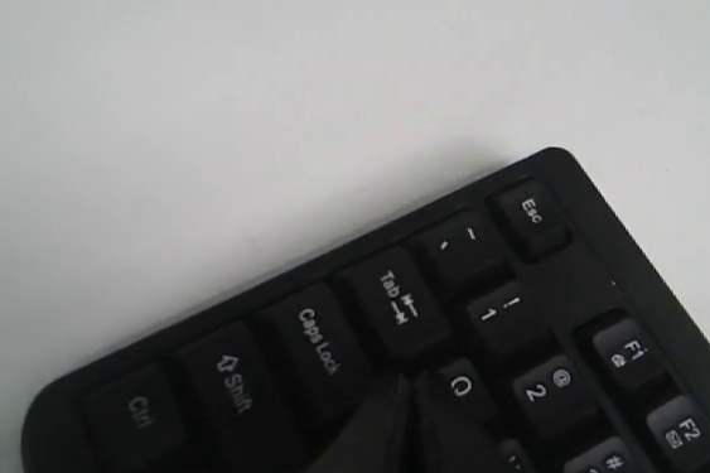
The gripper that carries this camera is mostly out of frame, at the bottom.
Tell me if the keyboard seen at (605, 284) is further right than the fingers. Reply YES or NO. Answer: YES
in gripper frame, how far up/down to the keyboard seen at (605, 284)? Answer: up 23 millimeters
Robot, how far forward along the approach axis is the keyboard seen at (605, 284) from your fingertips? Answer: 31 millimeters
